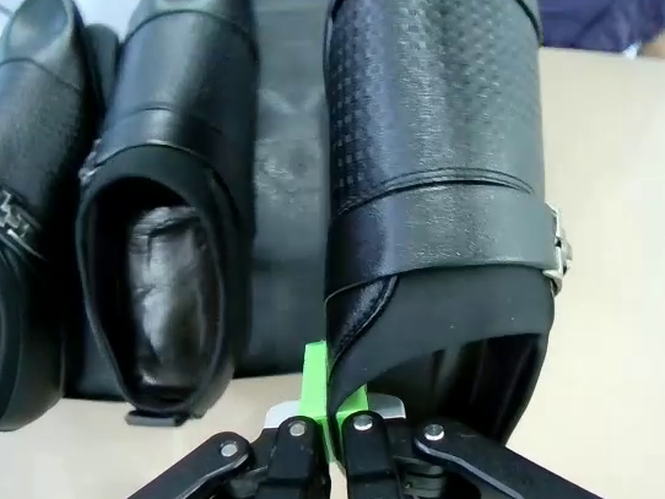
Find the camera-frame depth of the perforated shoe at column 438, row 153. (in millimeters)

Around 105 millimeters.

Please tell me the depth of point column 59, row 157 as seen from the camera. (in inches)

8 inches, roughly.

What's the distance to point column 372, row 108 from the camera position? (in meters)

That's 0.11 meters.

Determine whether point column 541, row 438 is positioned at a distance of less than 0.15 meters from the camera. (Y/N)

N.

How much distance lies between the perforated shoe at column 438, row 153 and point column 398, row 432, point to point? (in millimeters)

That's roughly 70 millimeters.

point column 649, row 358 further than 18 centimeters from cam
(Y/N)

Y.

